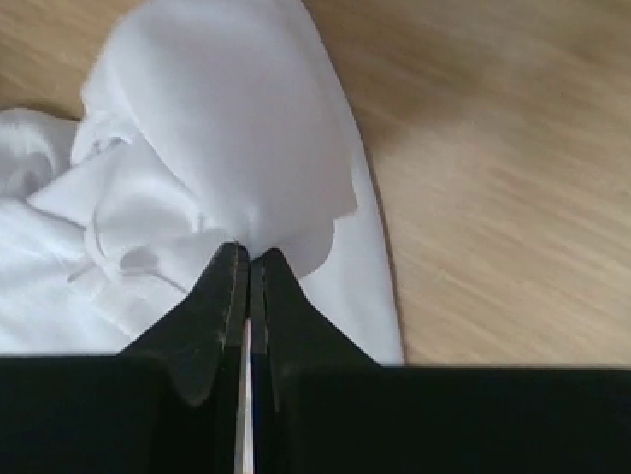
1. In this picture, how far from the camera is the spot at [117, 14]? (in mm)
Around 311 mm.
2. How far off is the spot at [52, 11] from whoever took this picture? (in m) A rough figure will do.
0.32 m.
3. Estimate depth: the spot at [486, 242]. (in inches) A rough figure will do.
Estimated at 11 in.
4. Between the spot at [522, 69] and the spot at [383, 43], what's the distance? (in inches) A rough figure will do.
The distance is about 2 in.
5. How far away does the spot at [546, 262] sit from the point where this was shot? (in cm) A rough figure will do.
It's 27 cm away.
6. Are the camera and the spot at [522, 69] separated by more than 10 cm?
yes
